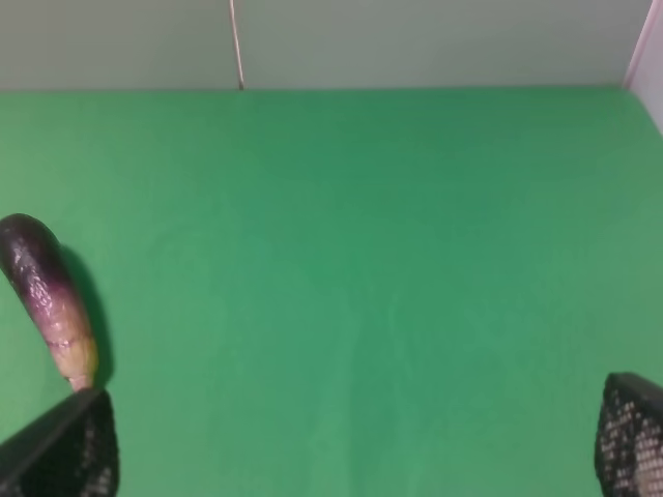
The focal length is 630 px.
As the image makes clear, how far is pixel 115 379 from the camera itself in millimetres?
436

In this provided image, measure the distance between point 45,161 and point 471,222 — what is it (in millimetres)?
399

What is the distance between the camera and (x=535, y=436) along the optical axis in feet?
1.354

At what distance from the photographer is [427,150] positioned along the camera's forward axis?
627 millimetres

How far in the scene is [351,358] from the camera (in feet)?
1.482

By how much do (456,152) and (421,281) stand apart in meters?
0.178

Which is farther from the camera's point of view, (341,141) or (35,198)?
(341,141)

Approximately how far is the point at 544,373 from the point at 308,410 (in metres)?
0.168

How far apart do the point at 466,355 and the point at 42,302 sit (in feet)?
0.968

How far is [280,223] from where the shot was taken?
1.800 ft

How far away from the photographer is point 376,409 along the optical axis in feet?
1.389

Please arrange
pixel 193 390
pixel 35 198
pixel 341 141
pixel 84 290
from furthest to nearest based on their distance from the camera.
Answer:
pixel 341 141
pixel 35 198
pixel 84 290
pixel 193 390

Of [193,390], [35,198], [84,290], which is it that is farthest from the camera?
[35,198]

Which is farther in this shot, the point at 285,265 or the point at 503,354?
the point at 285,265

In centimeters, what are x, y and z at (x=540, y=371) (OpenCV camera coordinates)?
(14.7, 8.5, 44.8)

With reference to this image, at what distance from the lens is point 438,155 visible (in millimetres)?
621

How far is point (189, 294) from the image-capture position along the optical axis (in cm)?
49.0

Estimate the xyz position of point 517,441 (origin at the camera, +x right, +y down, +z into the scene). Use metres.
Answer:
(0.119, 0.123, 0.410)

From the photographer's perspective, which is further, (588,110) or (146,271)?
(588,110)

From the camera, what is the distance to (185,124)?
25.46 inches

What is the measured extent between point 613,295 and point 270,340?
270 mm

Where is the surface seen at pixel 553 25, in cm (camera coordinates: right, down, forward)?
(23.2, -23.7, 66.8)

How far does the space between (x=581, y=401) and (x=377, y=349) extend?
0.142m
